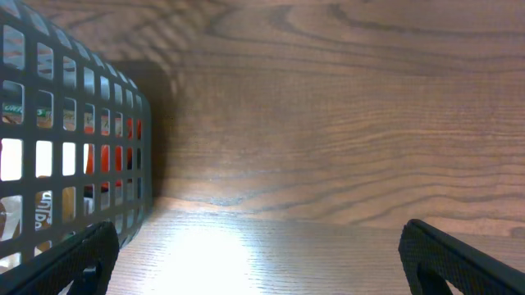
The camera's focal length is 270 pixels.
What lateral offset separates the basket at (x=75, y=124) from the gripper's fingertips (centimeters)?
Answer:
15.2 cm to the left.
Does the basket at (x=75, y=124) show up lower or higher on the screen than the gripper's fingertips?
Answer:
Higher.
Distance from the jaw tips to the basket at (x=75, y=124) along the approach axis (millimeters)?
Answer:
132 mm.
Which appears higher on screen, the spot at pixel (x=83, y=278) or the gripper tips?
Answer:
The gripper tips.
